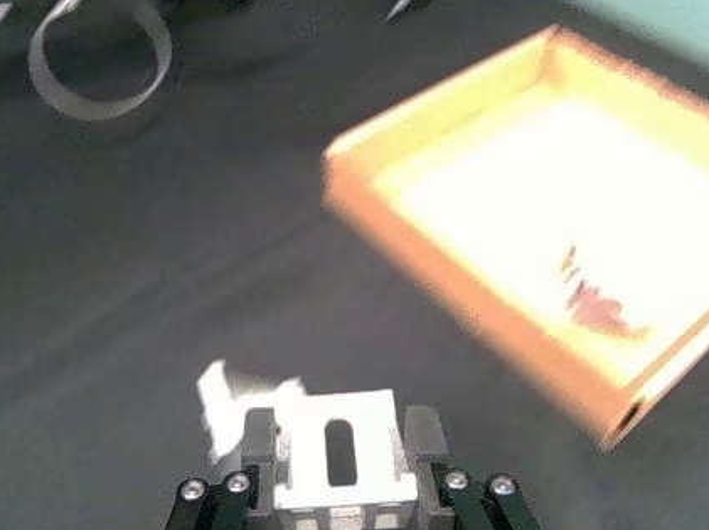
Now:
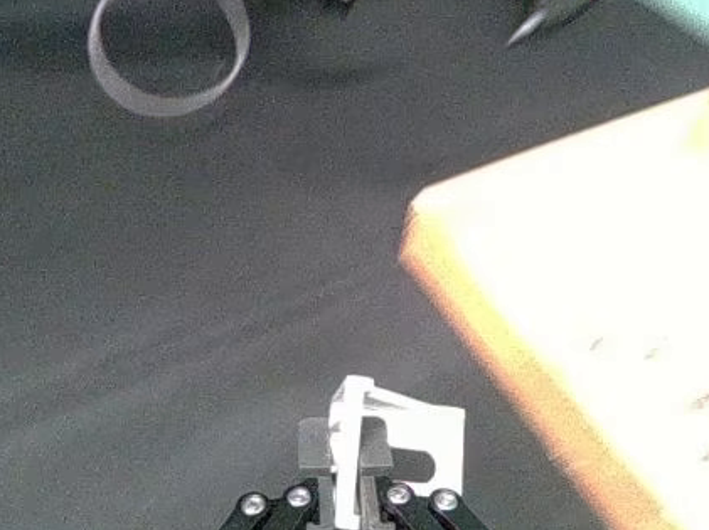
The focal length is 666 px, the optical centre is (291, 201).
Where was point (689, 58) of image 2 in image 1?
[539, 9]
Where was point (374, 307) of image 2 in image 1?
[309, 244]
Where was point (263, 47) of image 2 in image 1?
[183, 49]
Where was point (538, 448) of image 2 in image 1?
[453, 324]
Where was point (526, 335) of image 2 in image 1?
[428, 236]
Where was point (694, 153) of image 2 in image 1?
[549, 85]
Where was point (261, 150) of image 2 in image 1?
[193, 137]
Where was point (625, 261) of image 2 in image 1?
[504, 176]
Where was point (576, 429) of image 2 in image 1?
[477, 299]
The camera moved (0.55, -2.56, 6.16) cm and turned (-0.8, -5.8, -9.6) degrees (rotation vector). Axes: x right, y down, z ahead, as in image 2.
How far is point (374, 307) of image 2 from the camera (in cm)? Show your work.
Match in image 1: (309, 244)
Lens distortion: small
With the camera's turn undone = (309, 244) rotated by (0.8, 5.8, 9.6) degrees = (370, 243)
Shift in y = 243 - 307 = -64 px
Pixels from centre = 243 - 201 = 42 px
Depth = (focal length * move down - pixels from centre * move ahead) / shift = (666 * (-2.56) - 42 * 6.16) / (-64) = (-1704.96 - 258.72) / (-64) = -1963.68 / (-64) = 30.7 cm
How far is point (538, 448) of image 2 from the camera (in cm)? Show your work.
Match in image 1: (453, 324)
Lens distortion: small
With the camera's turn undone = (453, 324) rotated by (0.8, 5.8, 9.6) degrees = (503, 349)
Shift in y = 349 - 448 = -99 px
Pixels from centre = 349 - 201 = 148 px
Depth = (focal length * move down - pixels from centre * move ahead) / shift = (666 * (-2.56) - 148 * 6.16) / (-99) = (-1704.96 - 911.68) / (-99) = -2616.64 / (-99) = 26.4 cm
